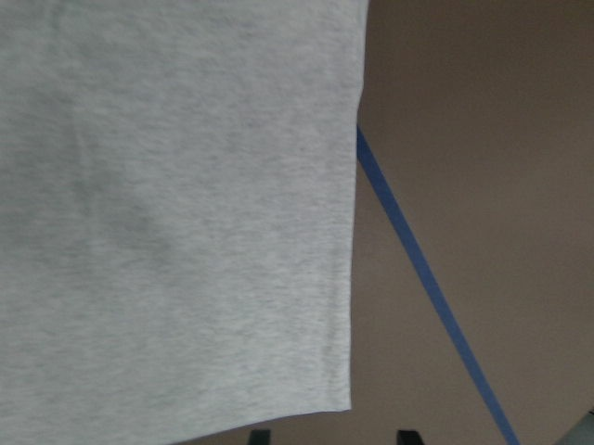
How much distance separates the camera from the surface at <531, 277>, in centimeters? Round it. 33
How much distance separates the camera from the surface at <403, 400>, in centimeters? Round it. 31
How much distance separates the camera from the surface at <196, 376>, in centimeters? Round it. 25
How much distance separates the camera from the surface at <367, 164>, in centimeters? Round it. 26
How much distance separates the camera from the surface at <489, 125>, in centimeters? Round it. 29
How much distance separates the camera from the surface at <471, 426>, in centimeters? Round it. 34
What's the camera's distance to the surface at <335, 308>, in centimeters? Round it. 28
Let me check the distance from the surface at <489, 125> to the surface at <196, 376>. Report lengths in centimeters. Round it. 25
